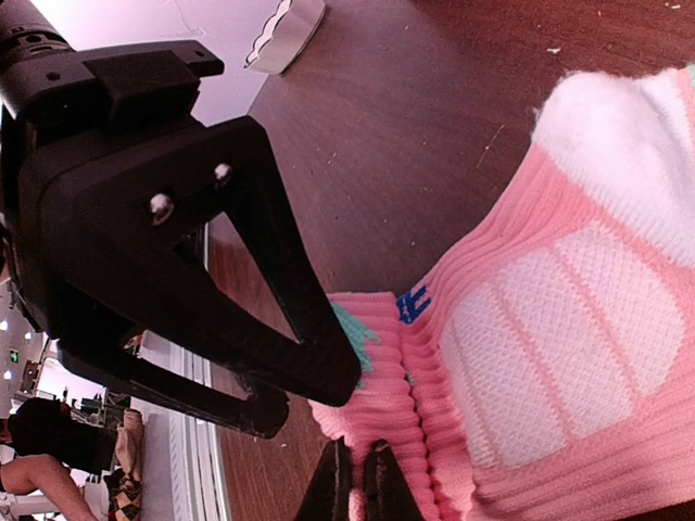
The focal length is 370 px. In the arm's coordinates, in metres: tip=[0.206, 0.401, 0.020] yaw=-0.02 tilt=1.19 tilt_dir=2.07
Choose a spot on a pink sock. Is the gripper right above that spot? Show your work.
Pink sock: at (541, 346)
Spot straight below the gripper: (377, 454)
Error right in the picture ≈ 0.054 m
Error up in the picture ≈ 0.019 m
Picture right, in the arm's axes = (cos(yaw), sin(yaw)) = (cos(-0.02), sin(-0.02)) = (1.000, -0.020)
Picture up, in the arm's axes = (-sin(yaw), cos(yaw)) = (0.020, 1.000)
Move = error right × picture right + error up × picture up = 0.054 × (1.000, -0.020) + 0.019 × (0.020, 1.000) = (0.054, 0.018) m
Target = tip + move = (0.206, 0.401) + (0.054, 0.018) = (0.260, 0.419) m
Distance to move = √(0.054² + 0.018²) = 0.057 m
Lined up (within 0.02 m)? 0.057 ≥ 0.02, so no
